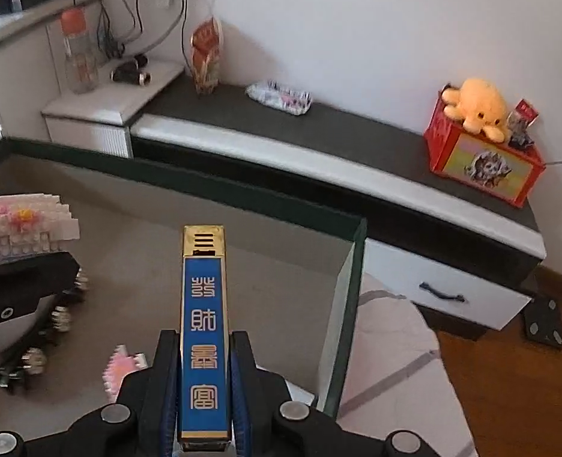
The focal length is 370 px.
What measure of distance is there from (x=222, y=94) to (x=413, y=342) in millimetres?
995

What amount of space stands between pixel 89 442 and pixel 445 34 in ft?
3.735

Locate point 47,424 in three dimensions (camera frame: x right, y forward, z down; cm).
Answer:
(-11.9, 14.7, 10.5)

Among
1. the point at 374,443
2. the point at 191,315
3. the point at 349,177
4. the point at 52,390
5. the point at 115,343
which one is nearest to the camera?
the point at 374,443

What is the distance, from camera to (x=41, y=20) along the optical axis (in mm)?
751

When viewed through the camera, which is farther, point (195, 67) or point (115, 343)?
point (195, 67)

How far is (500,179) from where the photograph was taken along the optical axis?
35.63 inches

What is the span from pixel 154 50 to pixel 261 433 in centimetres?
125.4

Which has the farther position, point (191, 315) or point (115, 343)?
point (115, 343)

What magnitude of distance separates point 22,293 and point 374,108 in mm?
1139

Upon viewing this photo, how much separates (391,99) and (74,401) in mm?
1123

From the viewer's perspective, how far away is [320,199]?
36.08 inches

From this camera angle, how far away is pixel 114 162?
0.740ft

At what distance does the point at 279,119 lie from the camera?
99.5 cm

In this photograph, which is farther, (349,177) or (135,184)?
(349,177)

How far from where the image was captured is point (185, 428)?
8.5cm

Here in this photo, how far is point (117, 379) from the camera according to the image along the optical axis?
6.29 inches

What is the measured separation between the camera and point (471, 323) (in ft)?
3.447

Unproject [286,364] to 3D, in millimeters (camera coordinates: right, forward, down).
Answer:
(5, 203, 77)

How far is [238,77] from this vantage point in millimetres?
1123

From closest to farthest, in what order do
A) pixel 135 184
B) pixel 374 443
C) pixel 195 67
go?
pixel 374 443 < pixel 135 184 < pixel 195 67

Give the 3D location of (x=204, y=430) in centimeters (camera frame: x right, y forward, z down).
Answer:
(-1.8, 8.6, 5.3)

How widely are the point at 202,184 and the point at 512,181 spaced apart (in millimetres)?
986
